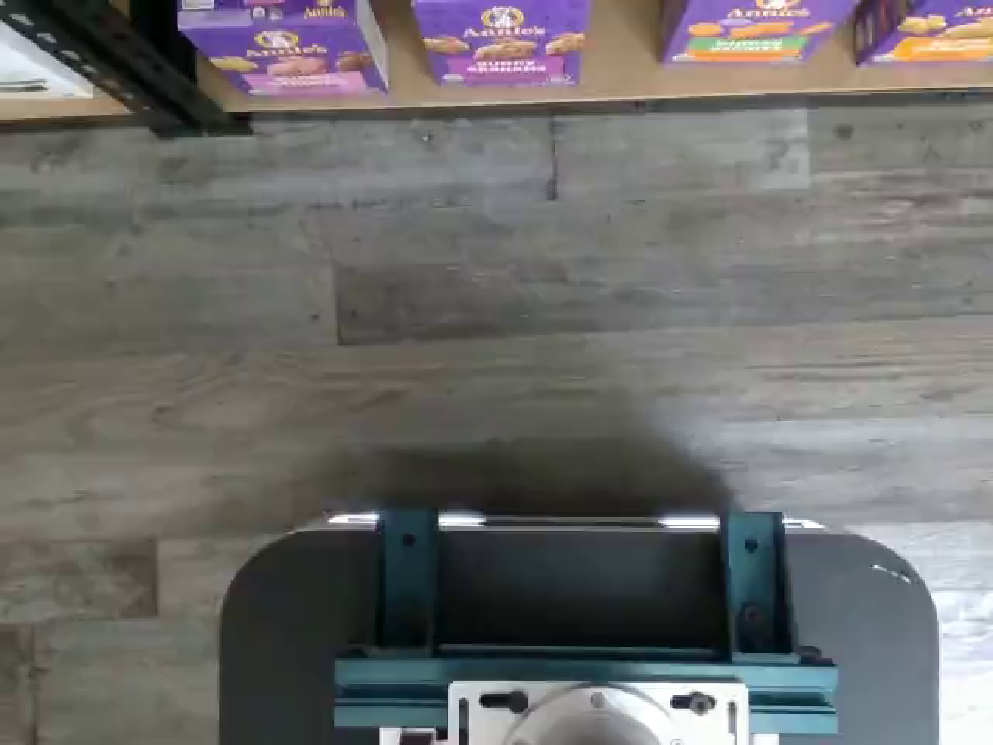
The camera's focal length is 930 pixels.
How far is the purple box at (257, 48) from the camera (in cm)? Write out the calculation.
Physical size ≈ 14.0 cm
Edges: (197, 48), (371, 48)
Apparent size = 371 - 197 = 174 px
Distance from the camera = focal length * physical size / apparent size = 930 * 14.0 / 174 = 74.8 cm
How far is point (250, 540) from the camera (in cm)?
99.4
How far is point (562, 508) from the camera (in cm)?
98.2
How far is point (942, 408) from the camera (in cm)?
97.4
